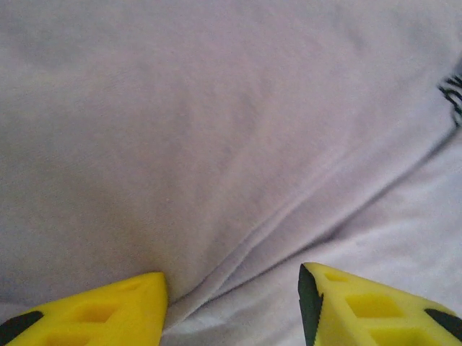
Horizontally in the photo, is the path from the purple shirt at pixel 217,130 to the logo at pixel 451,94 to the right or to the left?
Right.
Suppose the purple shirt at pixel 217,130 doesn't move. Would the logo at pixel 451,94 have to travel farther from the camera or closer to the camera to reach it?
Closer.
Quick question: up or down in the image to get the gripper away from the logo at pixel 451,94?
Down.
